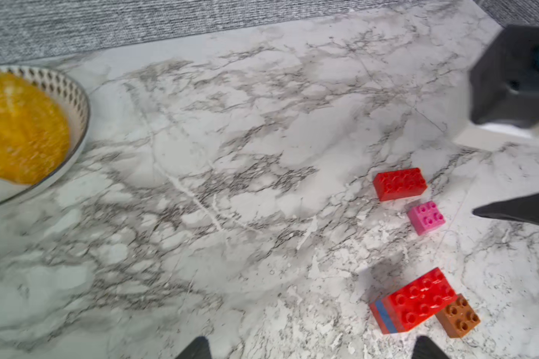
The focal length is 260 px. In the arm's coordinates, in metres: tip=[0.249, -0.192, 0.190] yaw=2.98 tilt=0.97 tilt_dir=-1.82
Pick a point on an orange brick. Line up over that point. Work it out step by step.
Orange brick: pixel (457, 317)
Where the gripper would land: (284, 349)
Offset right in the picture ≈ 0.177 m
Offset up in the picture ≈ 0.028 m
Picture right, in the arm's axes = (cos(yaw), sin(yaw)) = (cos(2.98), sin(2.98)) = (-0.987, 0.161)
Picture up, in the arm's axes = (-sin(yaw), cos(yaw)) = (-0.161, -0.987)
Move = offset right × picture right + offset up × picture up = 0.177 × (-0.987, 0.161) + 0.028 × (-0.161, -0.987) = (-0.179, 0.001) m
Target = tip + move = (0.249, -0.192) + (-0.179, 0.001) = (0.070, -0.191) m
Length of the move = √((-0.179)² + 0.001²) = 0.179 m
Already lined up (within 0.02 m)? 0.179 ≥ 0.02, so no
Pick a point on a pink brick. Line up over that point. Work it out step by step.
Pink brick: pixel (427, 219)
Where the gripper would land: (284, 349)
Offset right in the picture ≈ 0.164 m
Offset up in the picture ≈ 0.128 m
Picture right, in the arm's axes = (cos(yaw), sin(yaw)) = (cos(2.98), sin(2.98)) = (-0.987, 0.161)
Picture up, in the arm's axes = (-sin(yaw), cos(yaw)) = (-0.161, -0.987)
Move = offset right × picture right + offset up × picture up = 0.164 × (-0.987, 0.161) + 0.128 × (-0.161, -0.987) = (-0.182, -0.100) m
Target = tip + move = (0.249, -0.192) + (-0.182, -0.100) = (0.067, -0.292) m
Length of the move = √((-0.182)² + (-0.100)²) = 0.208 m
Already lined up (within 0.02 m)? 0.208 ≥ 0.02, so no
